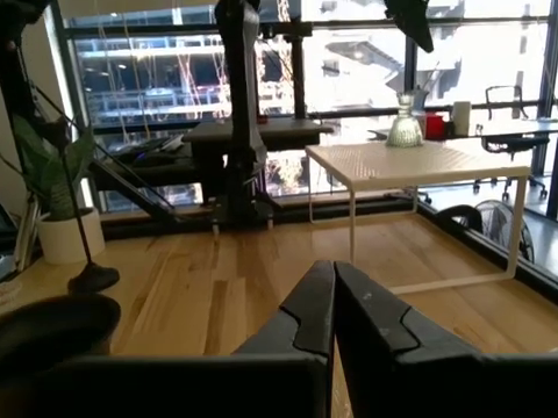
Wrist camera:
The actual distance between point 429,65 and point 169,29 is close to 2.38 meters.
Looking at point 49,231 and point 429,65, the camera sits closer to point 49,231.
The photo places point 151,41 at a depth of 3.33 meters.
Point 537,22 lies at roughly 3.43 meters from the camera.
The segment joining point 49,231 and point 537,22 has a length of 4.40 meters.
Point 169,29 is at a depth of 3.30 meters.
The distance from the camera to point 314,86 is 3.47 meters.
